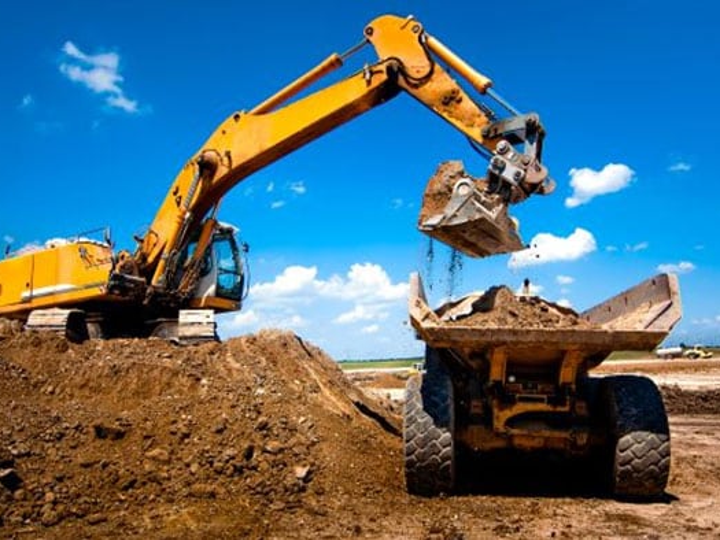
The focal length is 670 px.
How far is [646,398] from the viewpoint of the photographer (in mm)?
5923

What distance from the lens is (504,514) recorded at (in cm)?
539

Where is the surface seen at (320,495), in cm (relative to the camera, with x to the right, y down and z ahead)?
(-36, 204, 605)

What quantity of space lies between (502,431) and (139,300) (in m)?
8.41

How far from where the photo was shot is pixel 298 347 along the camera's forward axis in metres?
10.6

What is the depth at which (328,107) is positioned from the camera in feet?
33.9

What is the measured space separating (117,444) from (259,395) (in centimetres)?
190

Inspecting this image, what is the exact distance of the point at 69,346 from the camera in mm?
8942

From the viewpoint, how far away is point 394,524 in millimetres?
5176

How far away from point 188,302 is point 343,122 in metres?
4.82

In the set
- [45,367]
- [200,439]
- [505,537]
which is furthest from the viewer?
[45,367]

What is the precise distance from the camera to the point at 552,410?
5.98 m

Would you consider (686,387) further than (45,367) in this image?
Yes

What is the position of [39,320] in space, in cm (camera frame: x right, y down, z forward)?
(-582, 91, 1212)

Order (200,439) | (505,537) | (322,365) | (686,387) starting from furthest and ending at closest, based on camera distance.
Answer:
(686,387) > (322,365) > (200,439) > (505,537)

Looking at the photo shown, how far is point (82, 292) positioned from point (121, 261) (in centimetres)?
103

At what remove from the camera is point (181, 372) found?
822 centimetres

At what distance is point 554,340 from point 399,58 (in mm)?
5597

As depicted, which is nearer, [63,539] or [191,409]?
[63,539]

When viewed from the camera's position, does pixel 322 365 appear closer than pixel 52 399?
No

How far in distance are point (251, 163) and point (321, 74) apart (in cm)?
200

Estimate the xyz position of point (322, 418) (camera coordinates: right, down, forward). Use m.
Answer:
(-0.43, 1.73, 7.76)

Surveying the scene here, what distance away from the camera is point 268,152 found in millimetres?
11290
